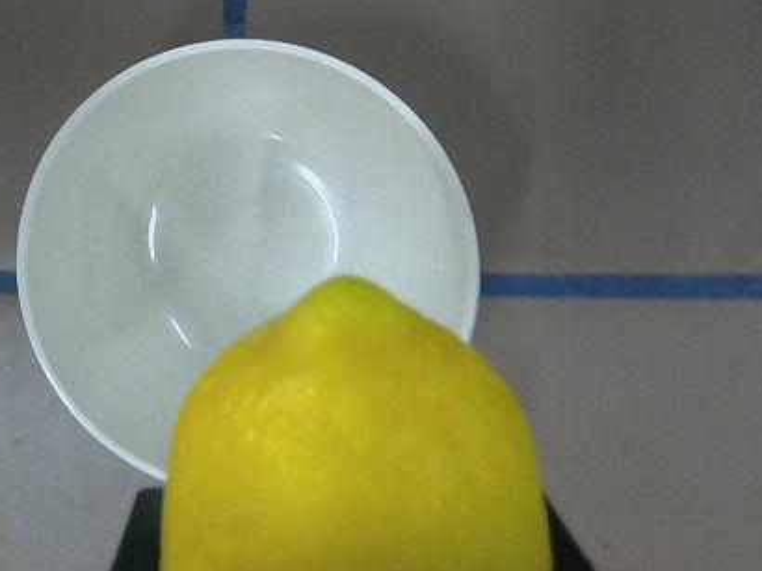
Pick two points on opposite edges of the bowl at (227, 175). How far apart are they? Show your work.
Physical size ~ 15.0 cm
Opposite edges: (26, 328), (434, 139)
Size in the image = sqrt((434 - 26)**2 + (328 - 139)**2) = 450 px
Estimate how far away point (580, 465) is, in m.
0.356
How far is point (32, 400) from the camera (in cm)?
37.0
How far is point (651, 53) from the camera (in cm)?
33.1
